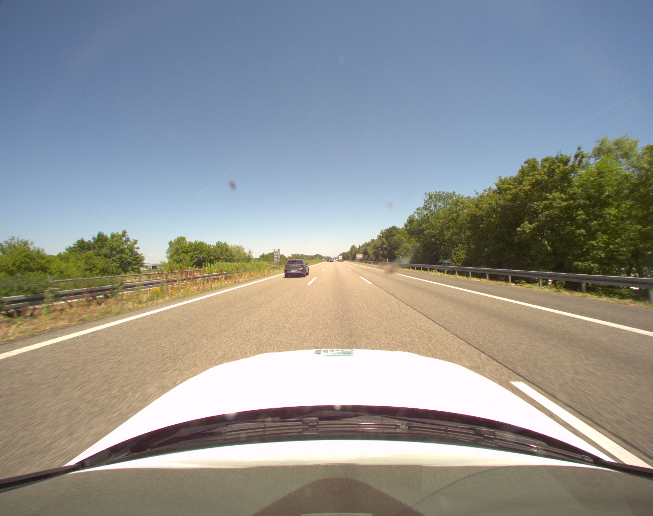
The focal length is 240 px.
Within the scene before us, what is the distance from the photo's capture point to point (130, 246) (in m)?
38.8

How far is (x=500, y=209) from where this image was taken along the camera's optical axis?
57.2 feet

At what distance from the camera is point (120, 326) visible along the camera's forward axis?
19.2 feet

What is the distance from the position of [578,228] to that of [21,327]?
23181 millimetres

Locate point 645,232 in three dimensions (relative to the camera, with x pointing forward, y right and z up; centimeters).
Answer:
(1118, 1439, 110)

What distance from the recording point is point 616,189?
1055 cm

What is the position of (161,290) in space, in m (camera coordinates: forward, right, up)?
(9.82, -6.83, -1.35)

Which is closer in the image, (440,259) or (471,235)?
(471,235)

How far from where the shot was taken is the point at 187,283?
1375cm

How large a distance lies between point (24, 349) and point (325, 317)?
568 cm

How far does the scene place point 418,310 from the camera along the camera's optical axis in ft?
22.6

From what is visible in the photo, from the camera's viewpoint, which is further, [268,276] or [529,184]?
[268,276]

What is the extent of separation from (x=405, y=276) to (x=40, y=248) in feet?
124

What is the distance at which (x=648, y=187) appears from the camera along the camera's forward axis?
9.99m

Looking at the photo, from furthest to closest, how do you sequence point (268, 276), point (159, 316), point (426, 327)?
point (268, 276)
point (159, 316)
point (426, 327)

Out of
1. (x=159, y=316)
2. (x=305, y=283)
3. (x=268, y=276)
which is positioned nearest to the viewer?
(x=159, y=316)

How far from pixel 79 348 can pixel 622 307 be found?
42.5 ft

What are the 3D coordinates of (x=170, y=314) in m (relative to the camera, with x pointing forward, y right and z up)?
(7.02, -4.60, -1.65)

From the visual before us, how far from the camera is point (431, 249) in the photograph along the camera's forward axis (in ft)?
108

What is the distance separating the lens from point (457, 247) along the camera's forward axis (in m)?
27.7

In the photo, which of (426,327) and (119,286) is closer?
(426,327)

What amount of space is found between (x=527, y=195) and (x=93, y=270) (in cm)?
4661

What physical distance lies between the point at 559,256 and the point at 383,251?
1948 inches
